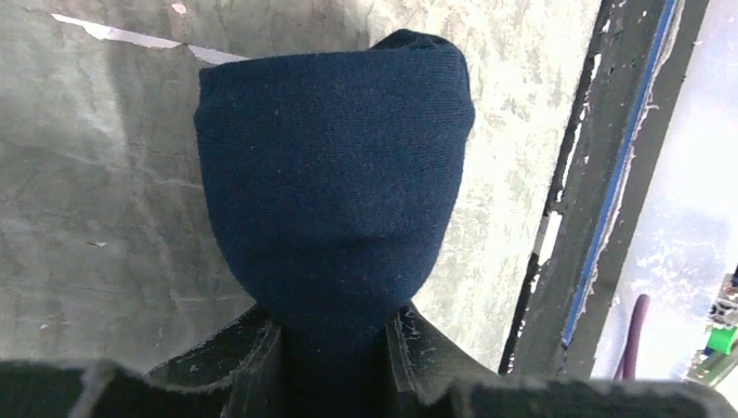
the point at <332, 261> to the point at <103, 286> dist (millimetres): 61
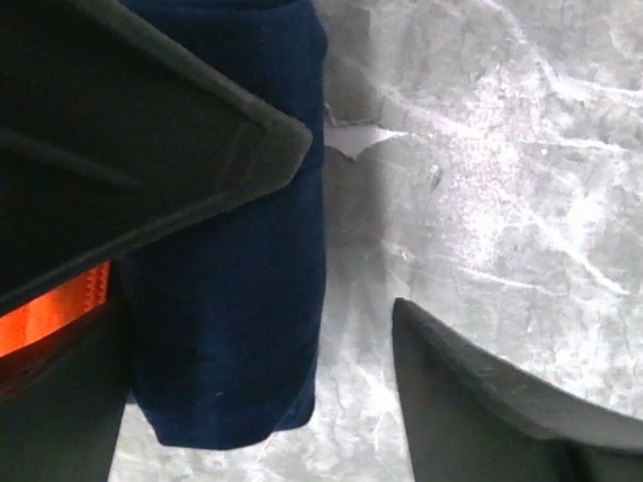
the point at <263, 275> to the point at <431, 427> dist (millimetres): 46
